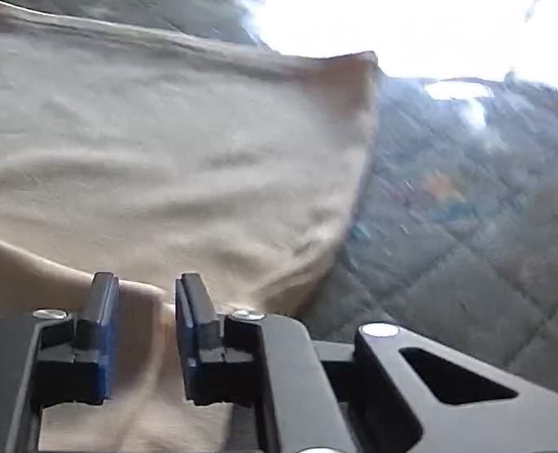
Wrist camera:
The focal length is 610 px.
Give the depth of the cloth near column 112, row 140 relative to the camera. (Unit: inches) Number only. 11.2
Give the depth of the spot at column 506, row 17 relative to the camera. (Unit: inches) Number only. 17.5
Give the depth of the spot at column 1, row 261 relative to the camera. (Unit: inches) Number only. 8.0
